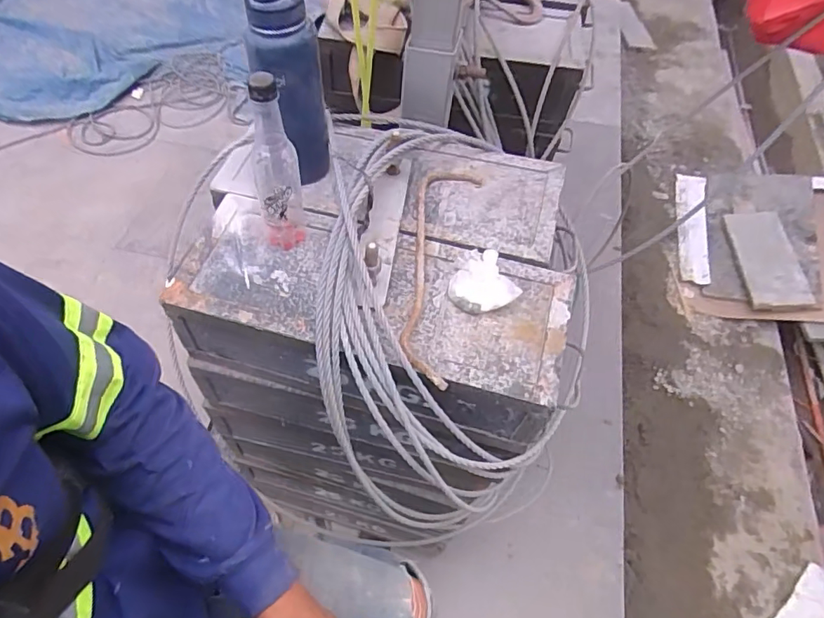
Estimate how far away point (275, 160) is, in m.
0.588
